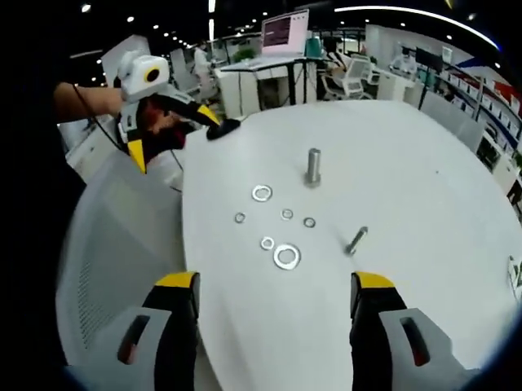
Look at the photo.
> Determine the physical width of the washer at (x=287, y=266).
1.4 in
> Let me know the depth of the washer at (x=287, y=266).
8.1 in
